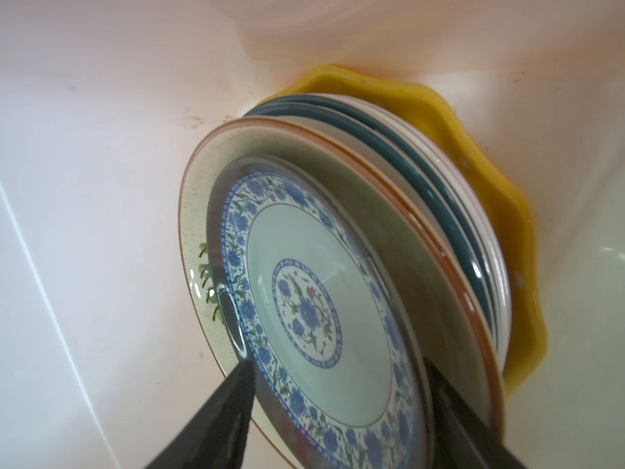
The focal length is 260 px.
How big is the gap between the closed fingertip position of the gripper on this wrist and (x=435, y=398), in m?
0.036

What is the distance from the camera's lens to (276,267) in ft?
0.444

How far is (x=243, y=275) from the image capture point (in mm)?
157

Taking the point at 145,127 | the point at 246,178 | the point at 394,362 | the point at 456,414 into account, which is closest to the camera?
the point at 456,414

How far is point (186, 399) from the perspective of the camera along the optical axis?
0.655ft

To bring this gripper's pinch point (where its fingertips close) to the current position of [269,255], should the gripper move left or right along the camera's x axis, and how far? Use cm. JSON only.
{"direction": "left", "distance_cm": 2.8}

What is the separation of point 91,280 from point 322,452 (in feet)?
0.548

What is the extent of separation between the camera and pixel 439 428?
73mm

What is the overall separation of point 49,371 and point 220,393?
0.569 feet

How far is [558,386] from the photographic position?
4.72 inches

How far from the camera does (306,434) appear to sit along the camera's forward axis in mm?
143

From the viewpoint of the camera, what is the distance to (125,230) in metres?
0.177

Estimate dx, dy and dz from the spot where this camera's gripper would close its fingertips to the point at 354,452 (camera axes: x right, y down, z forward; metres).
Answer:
(0.012, 0.044, 0.023)

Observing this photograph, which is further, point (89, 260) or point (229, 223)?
point (89, 260)

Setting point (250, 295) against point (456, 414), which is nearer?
point (456, 414)

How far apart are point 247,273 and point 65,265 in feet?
0.358

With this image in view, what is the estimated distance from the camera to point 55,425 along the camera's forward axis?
0.181m

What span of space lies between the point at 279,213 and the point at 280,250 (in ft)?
0.064

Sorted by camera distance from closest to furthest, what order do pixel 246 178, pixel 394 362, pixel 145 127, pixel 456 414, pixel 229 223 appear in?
pixel 456 414
pixel 394 362
pixel 246 178
pixel 229 223
pixel 145 127

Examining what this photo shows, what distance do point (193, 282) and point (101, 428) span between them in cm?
10.6

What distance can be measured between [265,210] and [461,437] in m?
0.101

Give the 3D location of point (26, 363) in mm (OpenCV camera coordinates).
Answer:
(-167, 71, 172)

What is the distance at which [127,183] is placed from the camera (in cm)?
17.0

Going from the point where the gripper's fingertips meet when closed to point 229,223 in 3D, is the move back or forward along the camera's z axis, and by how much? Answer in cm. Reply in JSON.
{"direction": "forward", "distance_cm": 5.1}

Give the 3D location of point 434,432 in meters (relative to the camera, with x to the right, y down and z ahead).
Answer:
(0.036, 0.055, 0.077)

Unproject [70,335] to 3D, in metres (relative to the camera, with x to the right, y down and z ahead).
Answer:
(-0.152, 0.059, 0.182)

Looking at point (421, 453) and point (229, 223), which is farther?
point (229, 223)
